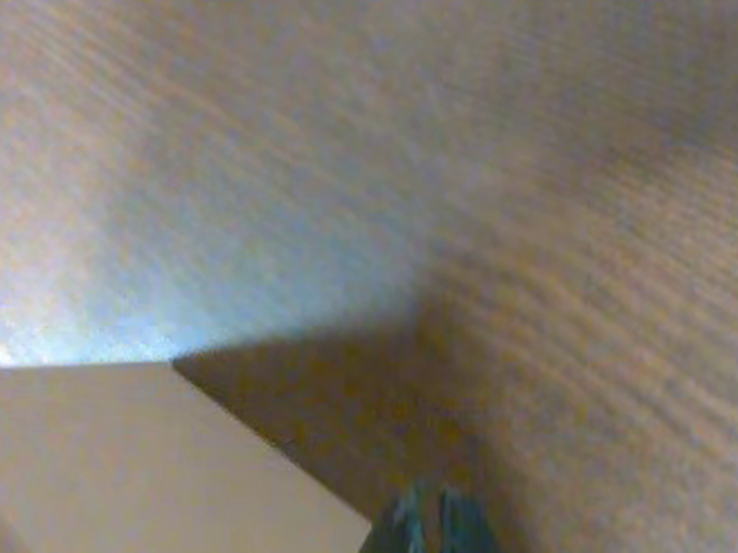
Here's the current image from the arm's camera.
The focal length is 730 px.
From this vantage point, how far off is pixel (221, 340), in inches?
11.2 inches
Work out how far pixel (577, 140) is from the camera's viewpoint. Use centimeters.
19.9 centimeters
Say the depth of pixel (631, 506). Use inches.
7.2 inches
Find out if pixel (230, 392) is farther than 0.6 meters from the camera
no
